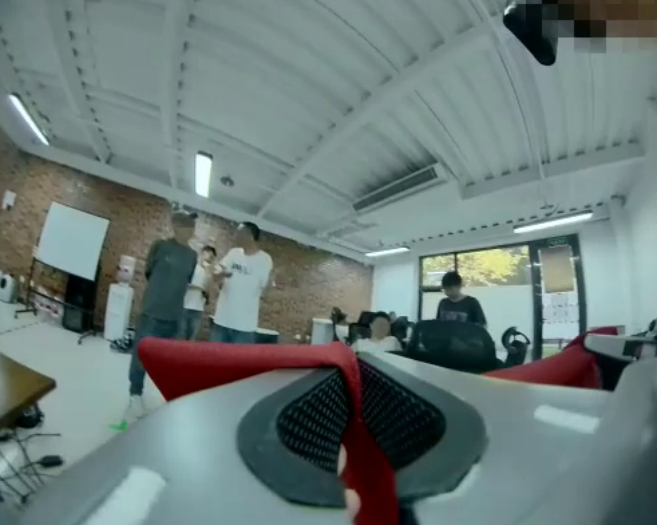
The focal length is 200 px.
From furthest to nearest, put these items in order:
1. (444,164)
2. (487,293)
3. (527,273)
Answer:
(487,293), (527,273), (444,164)

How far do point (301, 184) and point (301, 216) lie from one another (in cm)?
105.5

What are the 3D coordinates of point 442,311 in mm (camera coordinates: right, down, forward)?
(1056, 467, 1692)

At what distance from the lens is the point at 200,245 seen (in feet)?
10.59

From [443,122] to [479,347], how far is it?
192.8cm

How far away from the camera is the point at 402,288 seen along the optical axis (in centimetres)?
463.8

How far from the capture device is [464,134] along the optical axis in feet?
4.96

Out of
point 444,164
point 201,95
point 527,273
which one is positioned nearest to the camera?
point 201,95

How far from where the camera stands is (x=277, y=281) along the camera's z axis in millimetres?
3975

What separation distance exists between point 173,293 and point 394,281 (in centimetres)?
451.3

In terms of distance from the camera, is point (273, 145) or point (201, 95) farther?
point (273, 145)

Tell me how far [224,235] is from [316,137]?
2460mm

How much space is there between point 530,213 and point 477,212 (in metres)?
0.96

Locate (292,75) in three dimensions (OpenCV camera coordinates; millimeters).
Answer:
(-334, -1552, 1311)

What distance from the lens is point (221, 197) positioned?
11.384 feet

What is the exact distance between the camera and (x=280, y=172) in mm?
2676

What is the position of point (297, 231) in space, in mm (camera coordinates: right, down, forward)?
(-674, -684, 4353)

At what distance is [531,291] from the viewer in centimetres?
249.2

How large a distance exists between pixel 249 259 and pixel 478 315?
81.74 inches

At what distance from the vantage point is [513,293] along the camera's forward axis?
2.77 meters

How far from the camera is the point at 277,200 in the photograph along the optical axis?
122.14 inches

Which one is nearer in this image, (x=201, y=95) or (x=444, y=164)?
(x=201, y=95)

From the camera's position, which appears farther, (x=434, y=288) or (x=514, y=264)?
(x=434, y=288)
